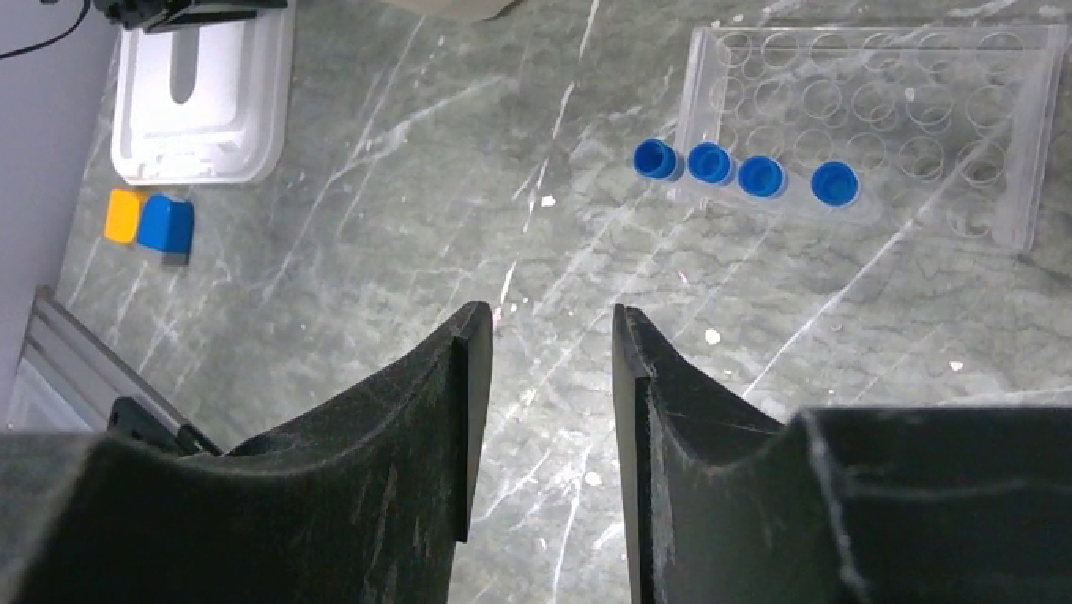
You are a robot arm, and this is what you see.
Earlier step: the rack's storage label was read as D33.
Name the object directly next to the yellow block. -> A blue block.
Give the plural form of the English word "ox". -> The plural of "ox" is "oxen".
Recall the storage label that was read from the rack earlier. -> The rack's storage label was D33.
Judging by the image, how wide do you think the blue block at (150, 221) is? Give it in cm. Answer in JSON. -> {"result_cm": 4.3}
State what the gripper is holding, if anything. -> Nothing; the jaws are empty.
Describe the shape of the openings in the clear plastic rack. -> Round.
